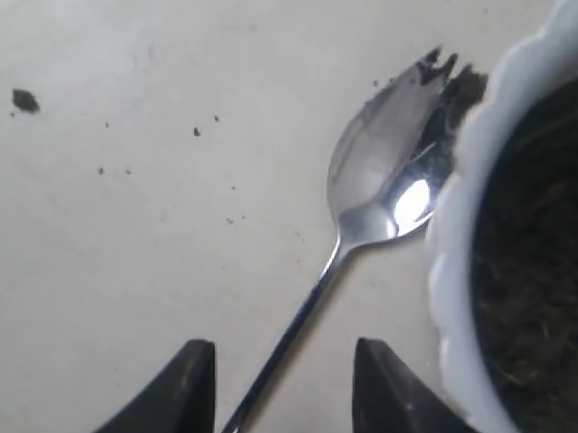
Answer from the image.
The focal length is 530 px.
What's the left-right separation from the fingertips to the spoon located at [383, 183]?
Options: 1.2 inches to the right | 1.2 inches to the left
1.2 inches to the right
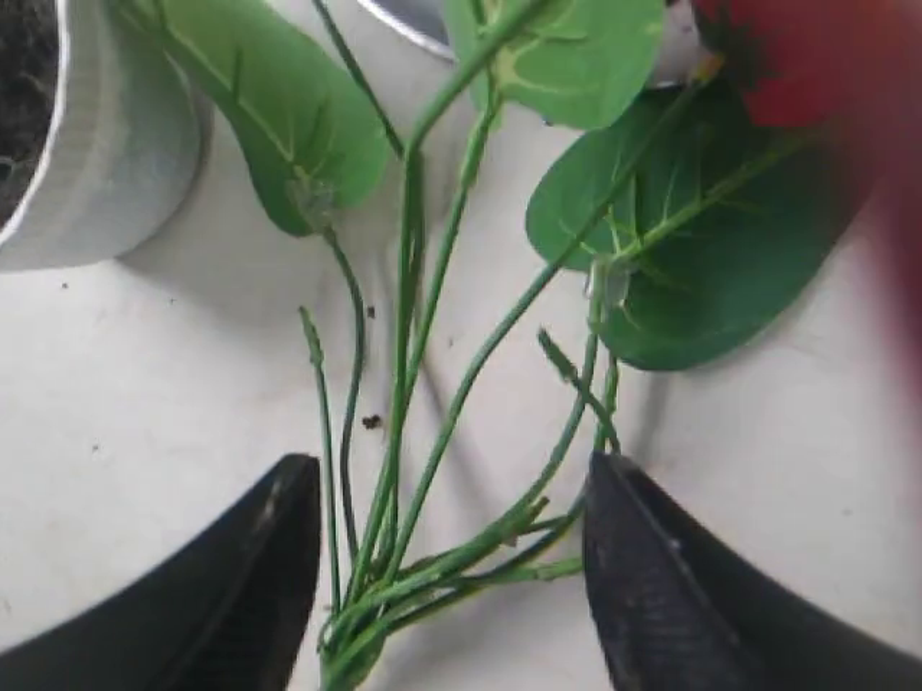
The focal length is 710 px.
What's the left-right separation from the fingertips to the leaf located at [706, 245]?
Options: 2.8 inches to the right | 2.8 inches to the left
2.8 inches to the right
